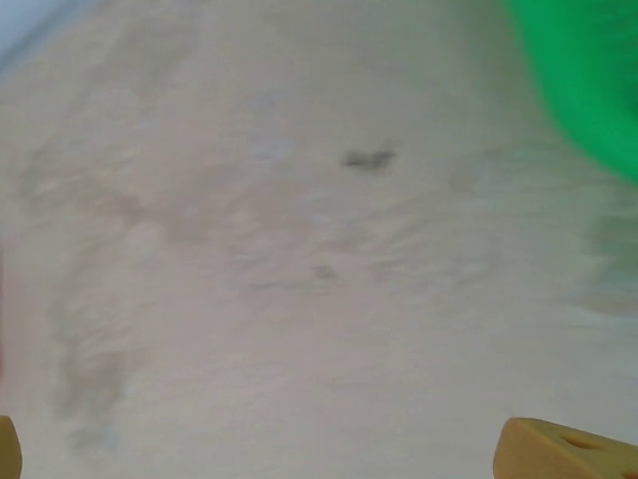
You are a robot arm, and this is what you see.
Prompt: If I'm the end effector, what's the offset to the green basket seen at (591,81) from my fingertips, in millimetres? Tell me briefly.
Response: 107 millimeters to the right, 59 millimeters up and 94 millimeters forward to get there.

